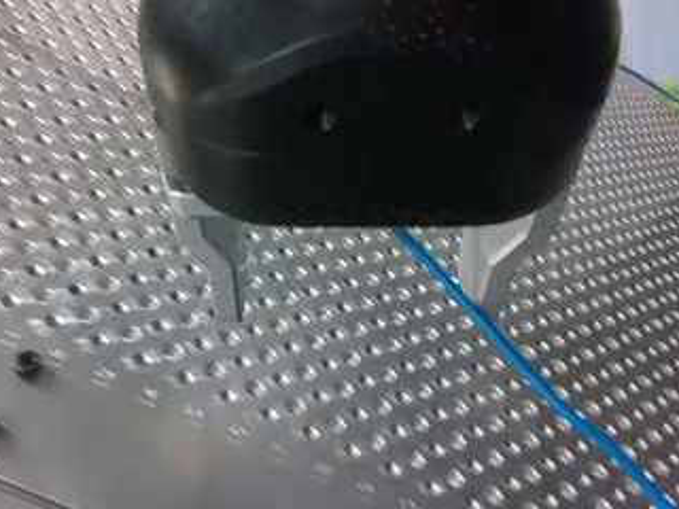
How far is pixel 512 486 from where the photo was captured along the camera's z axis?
12.23 inches

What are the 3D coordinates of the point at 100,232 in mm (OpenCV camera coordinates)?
(-117, -11, 312)

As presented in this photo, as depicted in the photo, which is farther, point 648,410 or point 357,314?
point 648,410

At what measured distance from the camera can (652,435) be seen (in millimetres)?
376

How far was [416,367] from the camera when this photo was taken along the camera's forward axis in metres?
0.334

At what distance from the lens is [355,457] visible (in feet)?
0.931

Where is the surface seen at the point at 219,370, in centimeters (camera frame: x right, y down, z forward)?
(-5.4, 5.2, 28.7)

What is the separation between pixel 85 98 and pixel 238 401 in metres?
0.209

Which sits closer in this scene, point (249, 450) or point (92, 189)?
point (249, 450)

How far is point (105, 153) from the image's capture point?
1.150 feet

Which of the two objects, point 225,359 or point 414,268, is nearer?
point 225,359

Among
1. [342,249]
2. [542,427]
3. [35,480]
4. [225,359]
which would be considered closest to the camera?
[35,480]

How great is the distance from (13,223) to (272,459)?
16.2cm

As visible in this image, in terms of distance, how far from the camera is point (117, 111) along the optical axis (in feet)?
1.235

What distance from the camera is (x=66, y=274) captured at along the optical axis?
0.288m

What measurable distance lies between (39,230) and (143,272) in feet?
0.169

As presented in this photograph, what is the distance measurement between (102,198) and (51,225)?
31 mm

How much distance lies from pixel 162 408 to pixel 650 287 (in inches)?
14.58

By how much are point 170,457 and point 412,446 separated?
4.44 inches

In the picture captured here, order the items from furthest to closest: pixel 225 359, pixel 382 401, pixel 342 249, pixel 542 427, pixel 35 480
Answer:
1. pixel 342 249
2. pixel 542 427
3. pixel 382 401
4. pixel 225 359
5. pixel 35 480

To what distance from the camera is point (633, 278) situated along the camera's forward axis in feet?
1.565

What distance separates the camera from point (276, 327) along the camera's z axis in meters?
0.319

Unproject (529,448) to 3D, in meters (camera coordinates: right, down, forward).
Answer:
(0.096, 0.098, 0.328)
